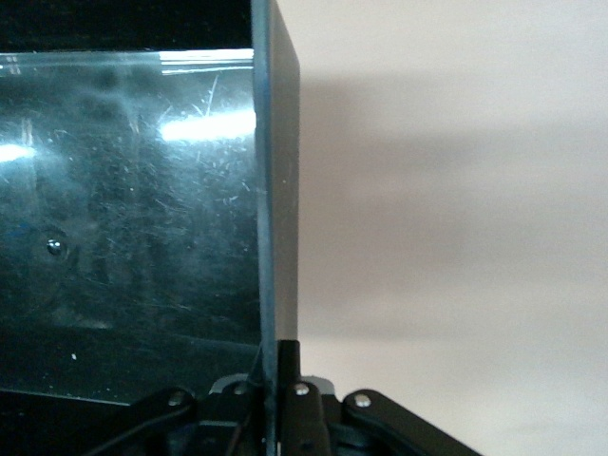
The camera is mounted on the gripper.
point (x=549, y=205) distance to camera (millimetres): 337
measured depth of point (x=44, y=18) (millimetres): 170
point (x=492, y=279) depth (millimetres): 362
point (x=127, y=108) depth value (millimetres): 214
